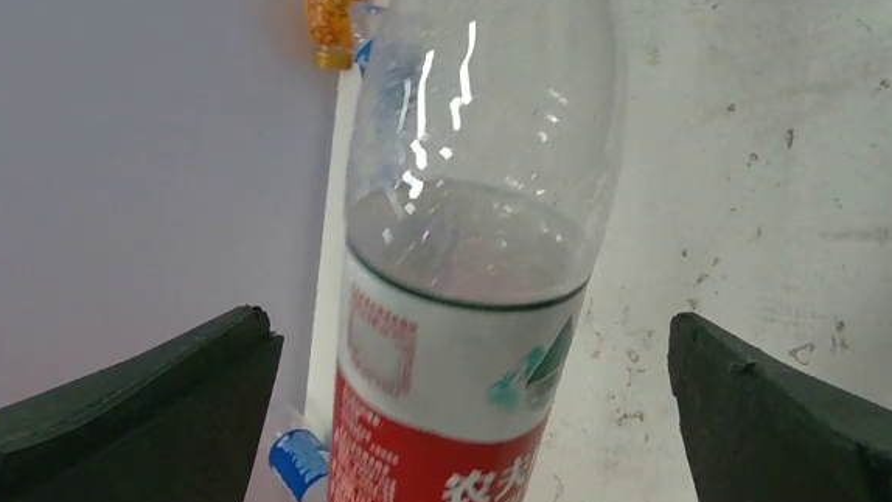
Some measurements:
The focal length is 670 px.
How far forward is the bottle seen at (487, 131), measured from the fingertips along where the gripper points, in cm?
1.8 cm
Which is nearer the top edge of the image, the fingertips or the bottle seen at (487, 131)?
the bottle seen at (487, 131)
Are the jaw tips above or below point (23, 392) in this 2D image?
above
